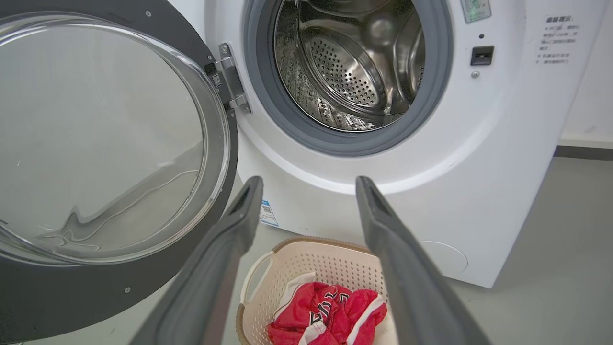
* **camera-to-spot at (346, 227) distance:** 22 in.
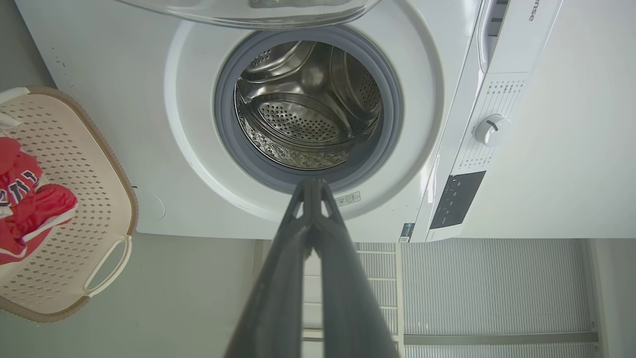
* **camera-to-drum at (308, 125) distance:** 34 in.
